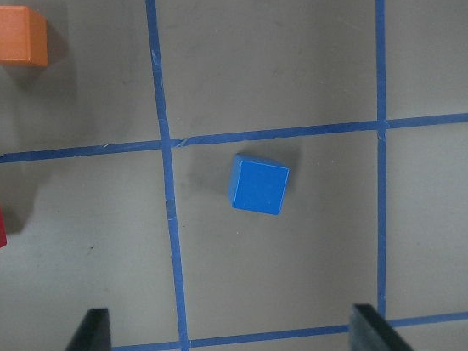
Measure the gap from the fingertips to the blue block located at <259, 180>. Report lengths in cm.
23.7 cm

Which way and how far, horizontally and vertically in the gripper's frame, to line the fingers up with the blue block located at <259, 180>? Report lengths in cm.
right by 4.8 cm, up by 2.5 cm

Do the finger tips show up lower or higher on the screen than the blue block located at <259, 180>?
lower

